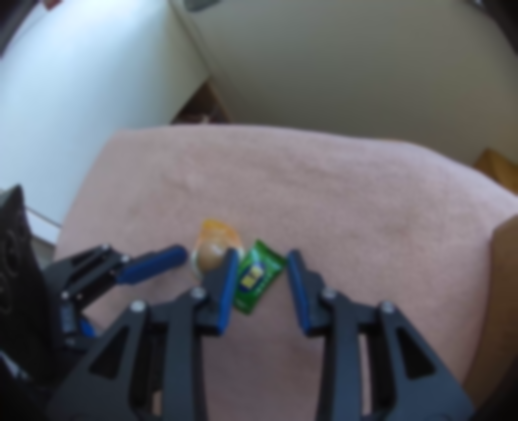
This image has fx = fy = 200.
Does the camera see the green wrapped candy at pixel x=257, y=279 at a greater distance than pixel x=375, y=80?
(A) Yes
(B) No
B
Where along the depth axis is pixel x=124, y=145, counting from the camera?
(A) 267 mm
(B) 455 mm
A
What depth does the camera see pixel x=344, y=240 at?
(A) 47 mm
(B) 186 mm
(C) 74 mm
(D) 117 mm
D
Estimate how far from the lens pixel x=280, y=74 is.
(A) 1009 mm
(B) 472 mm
B
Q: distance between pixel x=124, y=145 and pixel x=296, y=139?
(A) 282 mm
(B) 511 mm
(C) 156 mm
A
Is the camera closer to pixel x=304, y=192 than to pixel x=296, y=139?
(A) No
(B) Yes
B
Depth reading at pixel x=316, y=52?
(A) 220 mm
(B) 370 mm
B
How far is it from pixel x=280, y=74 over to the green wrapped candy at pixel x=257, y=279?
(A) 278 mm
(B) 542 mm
B
